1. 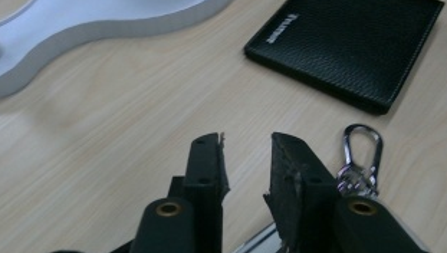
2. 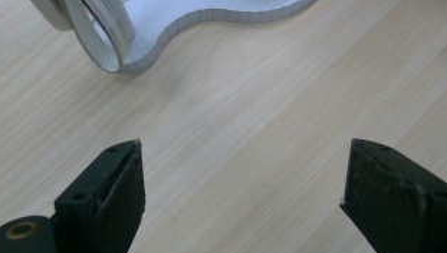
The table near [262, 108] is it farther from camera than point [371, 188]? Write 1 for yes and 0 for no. 1
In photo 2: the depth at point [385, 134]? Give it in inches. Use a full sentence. Looking through the camera, point [385, 134] is about 9.7 inches away.
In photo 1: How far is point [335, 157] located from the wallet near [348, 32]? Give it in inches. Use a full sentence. From point [335, 157] to the wallet near [348, 32] it is 3.8 inches.
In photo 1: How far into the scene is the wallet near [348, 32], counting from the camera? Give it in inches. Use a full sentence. Judging by eye, the wallet near [348, 32] is 8.6 inches from the camera.
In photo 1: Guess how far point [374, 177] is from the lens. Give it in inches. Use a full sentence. Point [374, 177] is at a depth of 6.3 inches.
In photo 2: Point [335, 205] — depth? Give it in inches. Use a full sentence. The camera is separated from point [335, 205] by 9.0 inches.
